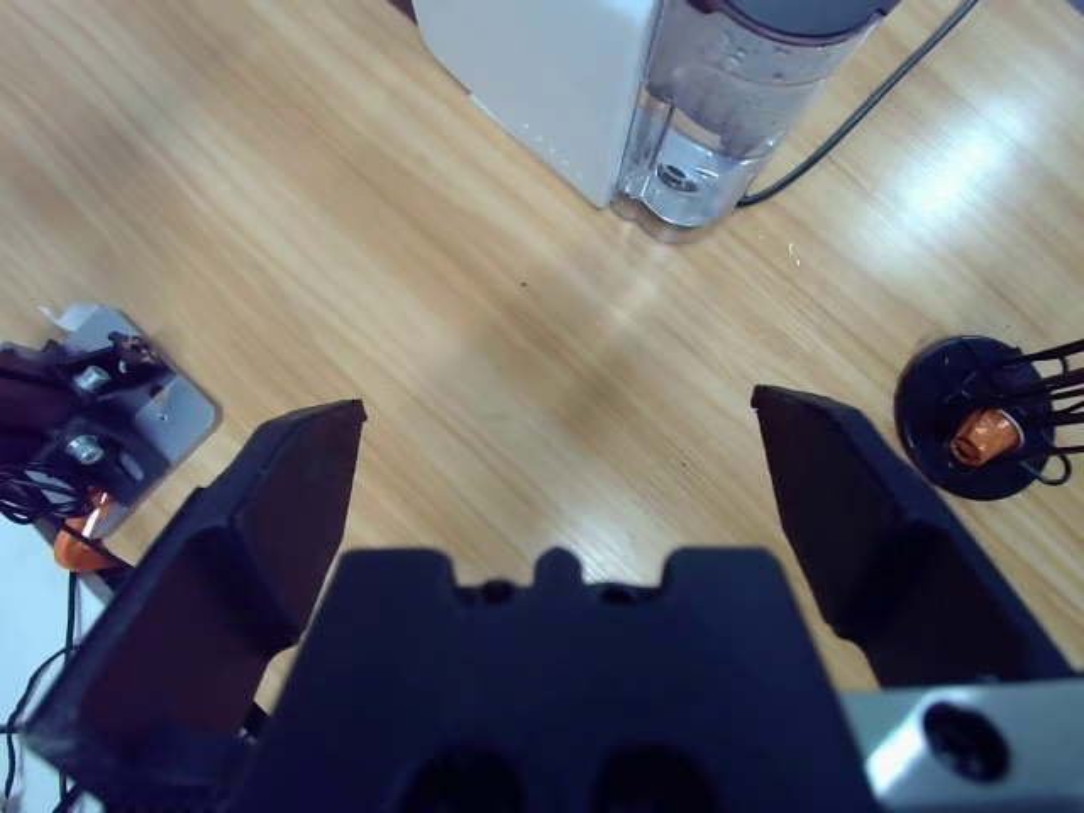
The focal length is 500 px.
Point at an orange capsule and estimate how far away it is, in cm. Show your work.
Location: (983, 429)
Edge pixels: (973, 414), (994, 460)
Size in the image = sqrt((994 - 973)**2 + (460 - 414)**2) = 51 px
Real size ~ 3.0 cm
Distance from the camera = focal length * real size / size in the image = 500 * 3.0 / 51 = 29.4 cm
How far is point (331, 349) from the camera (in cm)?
33.0
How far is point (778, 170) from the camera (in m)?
0.356
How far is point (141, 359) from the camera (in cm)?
29.5
